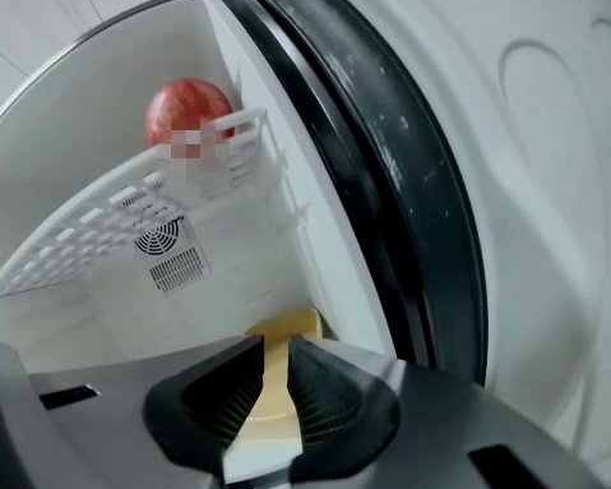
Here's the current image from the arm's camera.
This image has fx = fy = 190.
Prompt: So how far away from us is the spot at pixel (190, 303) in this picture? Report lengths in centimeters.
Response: About 26.7 cm.

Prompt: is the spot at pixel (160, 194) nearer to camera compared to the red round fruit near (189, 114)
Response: No.

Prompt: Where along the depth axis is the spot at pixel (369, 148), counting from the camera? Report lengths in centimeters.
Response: About 7.2 cm.

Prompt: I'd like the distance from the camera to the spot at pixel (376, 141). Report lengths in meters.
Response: About 0.064 m.

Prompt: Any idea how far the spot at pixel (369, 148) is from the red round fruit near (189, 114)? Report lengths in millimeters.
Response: About 123 mm.

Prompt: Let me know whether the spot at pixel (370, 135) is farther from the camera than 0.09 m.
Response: No.

